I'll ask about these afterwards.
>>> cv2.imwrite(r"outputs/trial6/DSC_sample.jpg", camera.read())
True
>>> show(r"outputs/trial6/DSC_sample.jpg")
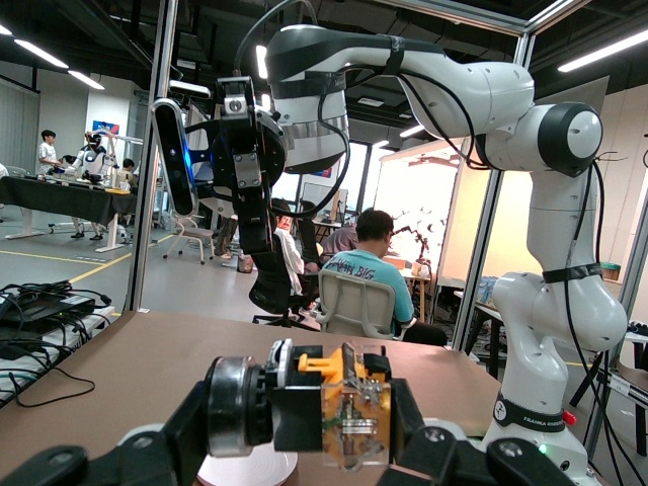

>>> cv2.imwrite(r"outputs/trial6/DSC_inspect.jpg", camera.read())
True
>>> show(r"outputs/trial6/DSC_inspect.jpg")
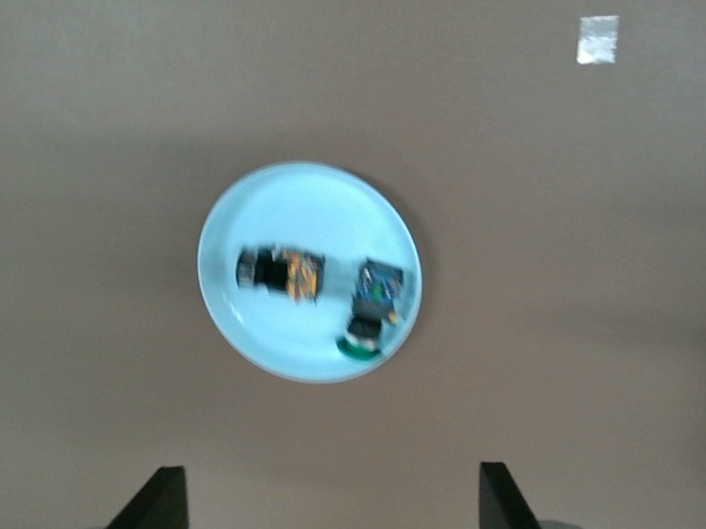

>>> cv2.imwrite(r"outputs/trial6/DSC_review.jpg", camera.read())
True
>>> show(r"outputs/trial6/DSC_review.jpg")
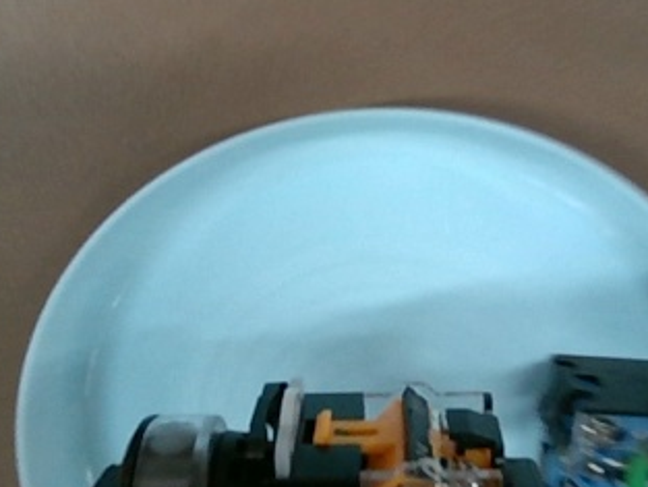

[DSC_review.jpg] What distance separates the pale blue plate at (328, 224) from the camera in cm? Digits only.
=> 19.6
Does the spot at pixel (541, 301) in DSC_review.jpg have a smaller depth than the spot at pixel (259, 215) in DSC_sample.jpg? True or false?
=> True
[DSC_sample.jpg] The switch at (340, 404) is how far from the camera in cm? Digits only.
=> 12.9
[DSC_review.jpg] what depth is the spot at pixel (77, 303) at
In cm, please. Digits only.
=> 19.3
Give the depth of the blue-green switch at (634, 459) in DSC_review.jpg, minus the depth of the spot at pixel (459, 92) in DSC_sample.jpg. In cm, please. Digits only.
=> -37.9
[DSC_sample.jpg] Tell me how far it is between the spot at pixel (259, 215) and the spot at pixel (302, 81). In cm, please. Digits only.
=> 19.2
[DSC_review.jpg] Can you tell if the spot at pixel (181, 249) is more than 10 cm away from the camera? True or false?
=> True
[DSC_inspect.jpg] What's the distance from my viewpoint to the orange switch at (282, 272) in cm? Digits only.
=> 40.1
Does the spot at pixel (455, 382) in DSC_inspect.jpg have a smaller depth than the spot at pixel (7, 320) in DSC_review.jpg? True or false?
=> False
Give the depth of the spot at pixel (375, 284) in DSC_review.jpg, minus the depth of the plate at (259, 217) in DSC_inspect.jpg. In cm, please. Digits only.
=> -22.0
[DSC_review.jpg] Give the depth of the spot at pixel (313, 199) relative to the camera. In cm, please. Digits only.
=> 19.4
